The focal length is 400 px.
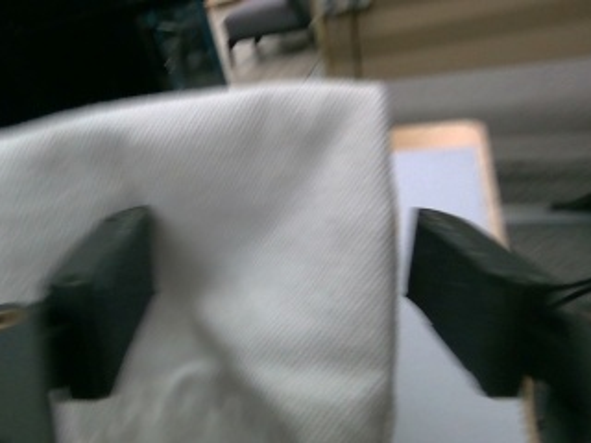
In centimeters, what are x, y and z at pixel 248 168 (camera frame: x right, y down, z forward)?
(-1.4, -1.6, 12.0)

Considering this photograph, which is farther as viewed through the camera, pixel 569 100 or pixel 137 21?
pixel 569 100

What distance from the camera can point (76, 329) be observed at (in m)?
0.07

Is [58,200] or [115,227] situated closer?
[115,227]

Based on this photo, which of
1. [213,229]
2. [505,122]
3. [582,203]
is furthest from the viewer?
[505,122]

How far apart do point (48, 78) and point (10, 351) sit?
176.1cm

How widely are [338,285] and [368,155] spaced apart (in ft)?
0.12

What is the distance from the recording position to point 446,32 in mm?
1353

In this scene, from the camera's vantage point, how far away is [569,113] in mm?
1730

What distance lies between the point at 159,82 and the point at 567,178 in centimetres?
148.0

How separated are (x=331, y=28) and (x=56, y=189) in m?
1.47

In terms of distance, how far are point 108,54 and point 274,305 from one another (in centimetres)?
158.1

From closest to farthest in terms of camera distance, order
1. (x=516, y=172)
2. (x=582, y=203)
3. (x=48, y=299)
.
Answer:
(x=48, y=299) → (x=582, y=203) → (x=516, y=172)

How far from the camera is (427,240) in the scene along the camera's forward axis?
0.10m

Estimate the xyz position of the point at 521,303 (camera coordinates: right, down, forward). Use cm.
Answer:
(4.0, 1.5, 7.6)

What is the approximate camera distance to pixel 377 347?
0.10 m

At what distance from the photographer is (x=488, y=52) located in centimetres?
136.9

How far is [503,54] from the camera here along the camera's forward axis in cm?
136.3

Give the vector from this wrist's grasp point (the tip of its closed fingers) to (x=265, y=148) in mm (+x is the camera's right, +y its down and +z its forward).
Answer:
(-7, -30, 6)

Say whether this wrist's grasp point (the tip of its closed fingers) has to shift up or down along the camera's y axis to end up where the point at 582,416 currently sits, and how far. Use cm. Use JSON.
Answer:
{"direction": "down", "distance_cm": 1.9}

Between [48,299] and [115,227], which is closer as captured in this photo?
[48,299]

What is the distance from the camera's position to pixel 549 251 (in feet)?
3.84

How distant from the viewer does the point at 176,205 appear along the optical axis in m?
0.12

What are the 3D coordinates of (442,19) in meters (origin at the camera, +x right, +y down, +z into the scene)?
(0.467, -0.650, 1.333)

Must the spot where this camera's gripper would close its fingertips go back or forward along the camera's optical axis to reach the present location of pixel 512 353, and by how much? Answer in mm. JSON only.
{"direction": "back", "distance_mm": 35}

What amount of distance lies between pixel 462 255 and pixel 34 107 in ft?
5.88

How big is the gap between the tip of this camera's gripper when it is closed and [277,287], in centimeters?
1.2
